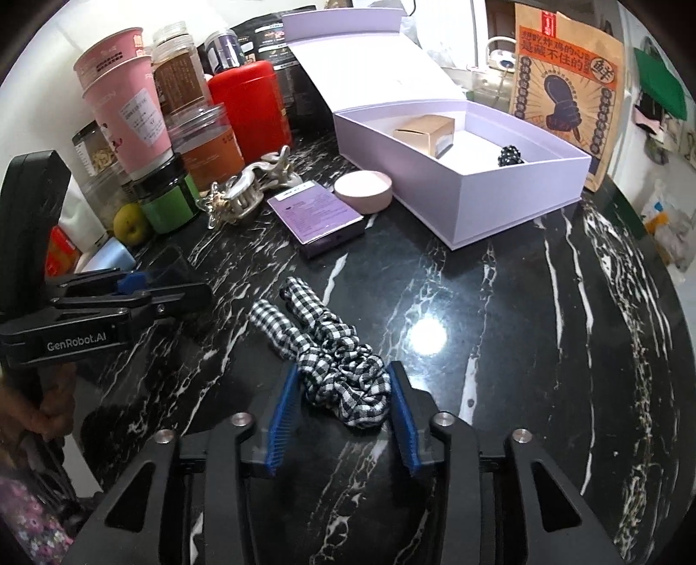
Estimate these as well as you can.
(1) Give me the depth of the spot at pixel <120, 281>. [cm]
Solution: I'd estimate 14.6 cm.
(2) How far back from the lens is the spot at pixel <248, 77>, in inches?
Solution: I'd say 9.4 in.
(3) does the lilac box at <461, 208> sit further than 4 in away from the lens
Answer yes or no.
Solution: Yes
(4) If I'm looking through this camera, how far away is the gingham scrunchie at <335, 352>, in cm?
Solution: 11.8 cm.
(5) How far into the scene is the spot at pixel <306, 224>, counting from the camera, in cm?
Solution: 19.5 cm or so.
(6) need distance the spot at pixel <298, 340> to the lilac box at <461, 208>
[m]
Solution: About 0.128 m apart.
